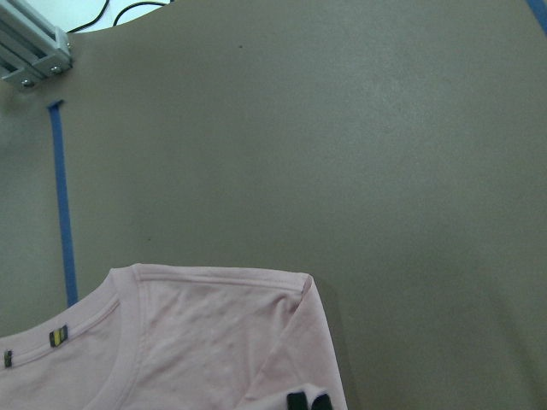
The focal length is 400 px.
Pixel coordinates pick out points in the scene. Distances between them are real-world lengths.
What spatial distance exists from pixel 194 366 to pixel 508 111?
0.28 meters

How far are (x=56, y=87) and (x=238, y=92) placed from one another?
0.606 ft

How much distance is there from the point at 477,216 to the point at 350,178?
8.6 cm

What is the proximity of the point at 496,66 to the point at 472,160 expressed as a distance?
0.07 meters

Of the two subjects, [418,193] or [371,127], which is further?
[371,127]

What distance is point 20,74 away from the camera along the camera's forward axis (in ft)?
1.19

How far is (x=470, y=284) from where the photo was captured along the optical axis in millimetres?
247

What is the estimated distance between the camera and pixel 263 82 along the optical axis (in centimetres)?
32.2

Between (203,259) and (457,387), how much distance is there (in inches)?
7.31

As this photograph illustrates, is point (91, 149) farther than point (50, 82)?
No

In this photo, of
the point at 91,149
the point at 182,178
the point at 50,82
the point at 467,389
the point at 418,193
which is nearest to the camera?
the point at 467,389

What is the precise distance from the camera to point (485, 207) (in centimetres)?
25.6

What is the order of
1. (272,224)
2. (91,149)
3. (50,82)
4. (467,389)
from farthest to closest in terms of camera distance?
(50,82) > (91,149) > (272,224) > (467,389)

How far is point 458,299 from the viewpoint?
0.25m

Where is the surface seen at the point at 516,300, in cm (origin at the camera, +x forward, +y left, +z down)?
(23.8, -14.6, 5.8)

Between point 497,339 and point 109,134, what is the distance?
0.33m

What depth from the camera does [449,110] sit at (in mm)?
278

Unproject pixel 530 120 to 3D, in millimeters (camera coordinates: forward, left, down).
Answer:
(263, -171, -56)

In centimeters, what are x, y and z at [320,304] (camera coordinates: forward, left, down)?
(26.4, -3.1, 6.7)

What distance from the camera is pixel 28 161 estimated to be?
0.36 metres

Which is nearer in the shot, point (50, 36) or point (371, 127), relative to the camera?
point (371, 127)

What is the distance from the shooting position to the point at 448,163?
0.27m

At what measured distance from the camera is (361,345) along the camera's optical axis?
0.25 m
